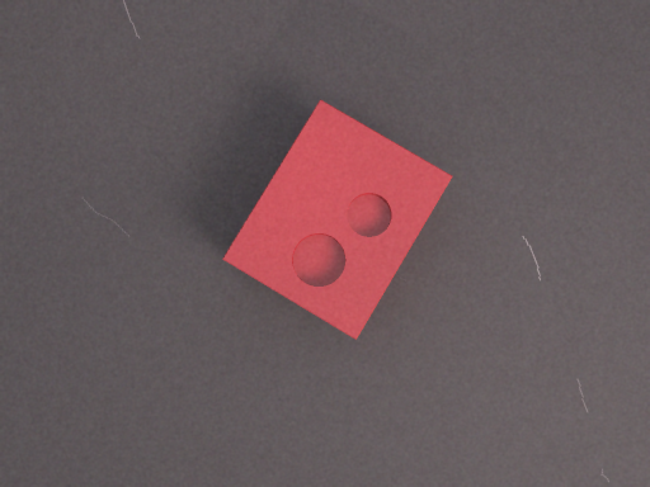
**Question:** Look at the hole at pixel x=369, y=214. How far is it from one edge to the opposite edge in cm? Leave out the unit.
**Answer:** 2.2

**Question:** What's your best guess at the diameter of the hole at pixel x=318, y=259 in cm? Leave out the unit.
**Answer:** 2.6

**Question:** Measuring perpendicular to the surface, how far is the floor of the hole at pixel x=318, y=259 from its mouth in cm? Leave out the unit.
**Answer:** 0.6

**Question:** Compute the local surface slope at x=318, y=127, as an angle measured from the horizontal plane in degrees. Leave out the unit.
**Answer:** 0

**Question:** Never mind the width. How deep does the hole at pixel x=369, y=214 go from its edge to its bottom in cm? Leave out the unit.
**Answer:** 0.6

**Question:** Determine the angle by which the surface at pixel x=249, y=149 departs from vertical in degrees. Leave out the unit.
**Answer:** 90

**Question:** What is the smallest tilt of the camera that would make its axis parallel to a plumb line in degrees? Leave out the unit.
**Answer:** 5

